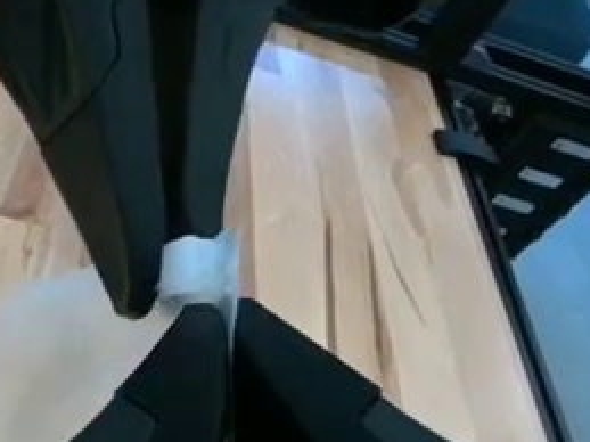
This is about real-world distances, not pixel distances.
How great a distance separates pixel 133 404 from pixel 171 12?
0.088 metres

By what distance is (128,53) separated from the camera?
118mm

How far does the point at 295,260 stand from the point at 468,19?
33.2cm

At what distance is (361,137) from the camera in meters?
0.608

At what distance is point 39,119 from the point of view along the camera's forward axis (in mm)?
129

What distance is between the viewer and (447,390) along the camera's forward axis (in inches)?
18.46

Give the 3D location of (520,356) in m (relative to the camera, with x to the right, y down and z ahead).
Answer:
(0.141, 0.087, 0.519)

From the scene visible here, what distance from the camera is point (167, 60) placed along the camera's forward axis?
0.442 feet

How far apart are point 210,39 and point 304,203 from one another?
0.395 metres

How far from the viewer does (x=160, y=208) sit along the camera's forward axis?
12.0 cm

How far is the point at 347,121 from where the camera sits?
24.20 inches

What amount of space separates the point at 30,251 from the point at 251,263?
139 mm

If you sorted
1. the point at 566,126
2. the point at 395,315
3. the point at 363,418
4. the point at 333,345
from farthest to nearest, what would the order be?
1. the point at 566,126
2. the point at 395,315
3. the point at 333,345
4. the point at 363,418

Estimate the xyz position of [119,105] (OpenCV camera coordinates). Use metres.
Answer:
(-0.028, -0.019, 0.116)

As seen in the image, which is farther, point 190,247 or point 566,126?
point 566,126

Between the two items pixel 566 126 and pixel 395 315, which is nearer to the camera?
pixel 395 315

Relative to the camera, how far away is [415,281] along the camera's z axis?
1.710 ft

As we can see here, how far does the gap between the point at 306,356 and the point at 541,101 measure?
28.79 inches

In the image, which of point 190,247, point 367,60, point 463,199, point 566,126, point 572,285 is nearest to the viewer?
point 190,247

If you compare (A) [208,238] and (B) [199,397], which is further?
(A) [208,238]

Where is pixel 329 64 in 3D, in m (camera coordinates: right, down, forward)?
(0.027, -0.137, 0.664)

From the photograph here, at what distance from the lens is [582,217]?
7.039 feet
